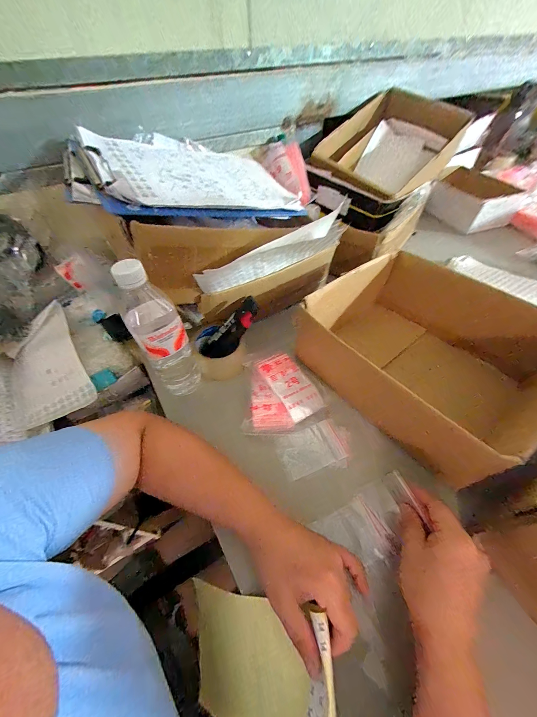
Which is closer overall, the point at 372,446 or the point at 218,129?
the point at 372,446

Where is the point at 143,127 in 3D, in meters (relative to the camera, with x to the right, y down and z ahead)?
(-0.220, -0.407, 0.461)

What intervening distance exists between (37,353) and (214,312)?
0.33 m

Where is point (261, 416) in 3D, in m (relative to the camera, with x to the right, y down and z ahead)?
(-0.010, 0.086, 0.392)

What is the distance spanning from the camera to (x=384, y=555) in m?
0.29

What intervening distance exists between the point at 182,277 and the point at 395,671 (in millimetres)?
495

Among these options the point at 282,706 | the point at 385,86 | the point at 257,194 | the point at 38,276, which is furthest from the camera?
the point at 385,86

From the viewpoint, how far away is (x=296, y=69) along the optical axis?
51.2 cm

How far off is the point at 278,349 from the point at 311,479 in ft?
0.70

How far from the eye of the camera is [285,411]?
397mm

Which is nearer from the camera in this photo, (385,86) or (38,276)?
(38,276)

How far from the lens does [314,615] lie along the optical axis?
23.4 cm

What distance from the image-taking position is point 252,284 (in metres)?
0.44

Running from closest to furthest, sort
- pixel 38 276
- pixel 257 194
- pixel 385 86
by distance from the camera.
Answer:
1. pixel 257 194
2. pixel 38 276
3. pixel 385 86

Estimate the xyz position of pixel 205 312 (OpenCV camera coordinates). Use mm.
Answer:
(-107, -77, 439)

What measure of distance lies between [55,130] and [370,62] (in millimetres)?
657

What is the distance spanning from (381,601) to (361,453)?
157 mm

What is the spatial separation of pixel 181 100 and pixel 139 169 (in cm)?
21.1

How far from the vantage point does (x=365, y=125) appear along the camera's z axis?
0.63 meters

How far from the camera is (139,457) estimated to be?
32.8 centimetres

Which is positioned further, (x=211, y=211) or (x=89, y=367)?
(x=89, y=367)

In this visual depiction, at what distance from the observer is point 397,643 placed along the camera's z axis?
0.838ft

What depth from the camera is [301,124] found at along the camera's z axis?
572mm
